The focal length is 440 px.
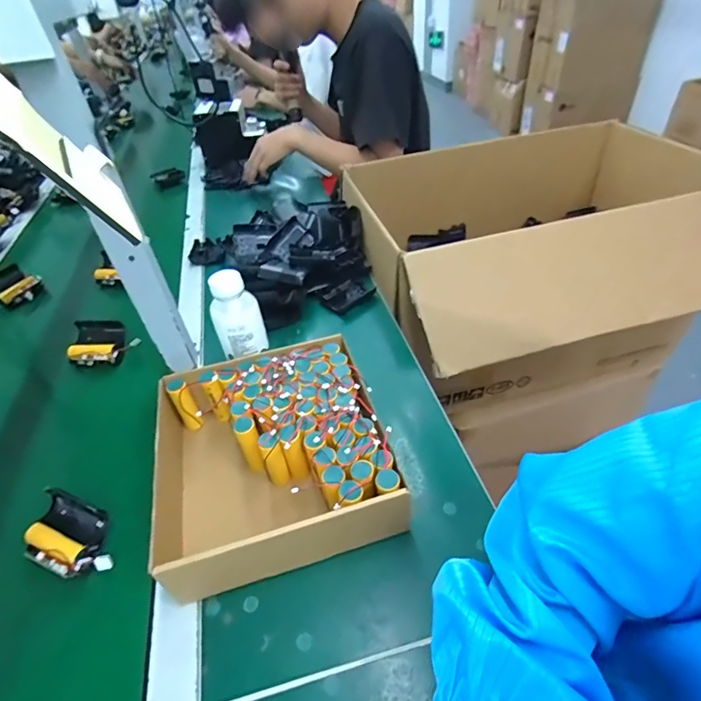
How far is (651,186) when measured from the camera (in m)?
0.999

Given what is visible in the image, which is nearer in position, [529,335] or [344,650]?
[344,650]

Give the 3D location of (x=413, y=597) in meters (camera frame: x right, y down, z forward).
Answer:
(0.057, 0.225, 0.401)

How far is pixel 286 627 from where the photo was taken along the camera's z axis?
38.6 centimetres

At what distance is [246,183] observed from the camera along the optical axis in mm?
1125

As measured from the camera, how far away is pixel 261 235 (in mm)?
801

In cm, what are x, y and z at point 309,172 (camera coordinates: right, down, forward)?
(-11.0, -47.8, 118.1)

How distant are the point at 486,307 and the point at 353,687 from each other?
0.465 metres

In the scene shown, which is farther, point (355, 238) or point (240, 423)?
point (355, 238)

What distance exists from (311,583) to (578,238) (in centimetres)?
58.8

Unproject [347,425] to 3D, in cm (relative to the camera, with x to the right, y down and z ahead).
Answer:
(-0.3, 7.6, 45.0)

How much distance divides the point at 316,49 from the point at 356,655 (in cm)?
184.5

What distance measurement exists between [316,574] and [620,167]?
1065mm

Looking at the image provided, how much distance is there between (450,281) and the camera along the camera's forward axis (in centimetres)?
62.3

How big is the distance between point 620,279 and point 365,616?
57.1cm

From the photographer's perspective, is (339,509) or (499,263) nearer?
(339,509)

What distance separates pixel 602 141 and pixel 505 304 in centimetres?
60.3

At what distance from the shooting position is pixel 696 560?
226 millimetres

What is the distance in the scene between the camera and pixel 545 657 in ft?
0.853

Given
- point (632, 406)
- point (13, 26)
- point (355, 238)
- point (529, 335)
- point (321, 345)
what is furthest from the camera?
point (632, 406)

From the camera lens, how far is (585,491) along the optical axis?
26.8 cm

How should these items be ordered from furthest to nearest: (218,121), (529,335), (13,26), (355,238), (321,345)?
(218,121), (355,238), (529,335), (321,345), (13,26)

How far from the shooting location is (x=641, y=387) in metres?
0.979
